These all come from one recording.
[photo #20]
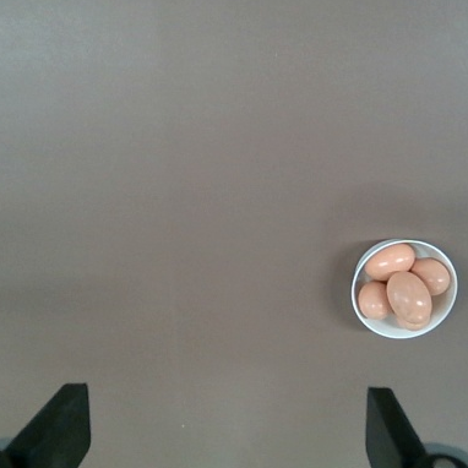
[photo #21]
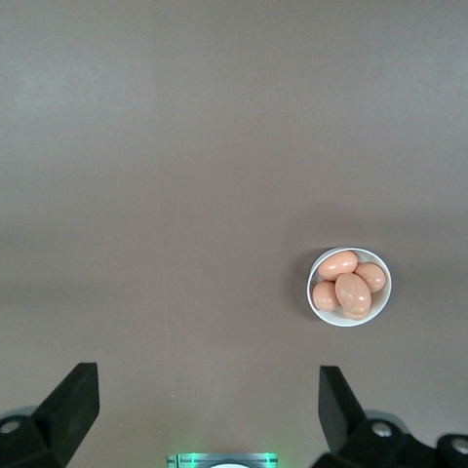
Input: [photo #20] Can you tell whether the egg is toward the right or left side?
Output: Right
